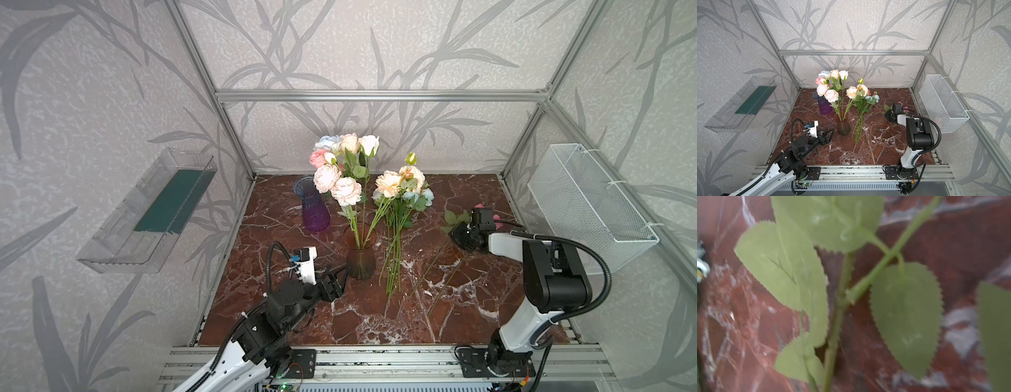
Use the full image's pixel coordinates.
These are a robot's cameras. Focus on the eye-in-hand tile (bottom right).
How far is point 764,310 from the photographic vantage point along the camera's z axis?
0.407 ft

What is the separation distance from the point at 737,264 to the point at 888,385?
142 millimetres

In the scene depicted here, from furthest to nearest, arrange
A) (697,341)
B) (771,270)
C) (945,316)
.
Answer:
(697,341)
(771,270)
(945,316)

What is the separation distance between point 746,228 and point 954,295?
0.472 ft

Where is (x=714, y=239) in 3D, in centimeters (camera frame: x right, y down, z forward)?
(-12.9, -4.8, 15.1)

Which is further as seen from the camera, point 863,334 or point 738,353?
point 738,353

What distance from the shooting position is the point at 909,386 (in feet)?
0.277

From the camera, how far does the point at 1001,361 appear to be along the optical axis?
7.0 cm

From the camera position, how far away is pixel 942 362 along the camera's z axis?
8.0 cm

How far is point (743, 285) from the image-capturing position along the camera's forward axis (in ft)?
0.441

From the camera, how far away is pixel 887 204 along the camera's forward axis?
9.1 centimetres

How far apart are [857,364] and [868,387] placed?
0.013 m

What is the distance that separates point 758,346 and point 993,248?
145mm

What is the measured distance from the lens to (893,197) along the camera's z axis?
90 millimetres

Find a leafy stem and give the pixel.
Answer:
[832, 348]

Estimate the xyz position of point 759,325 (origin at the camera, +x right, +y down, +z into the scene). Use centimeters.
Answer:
(-7.3, 2.3, 12.7)

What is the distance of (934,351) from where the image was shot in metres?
0.081

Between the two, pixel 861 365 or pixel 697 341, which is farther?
pixel 697 341
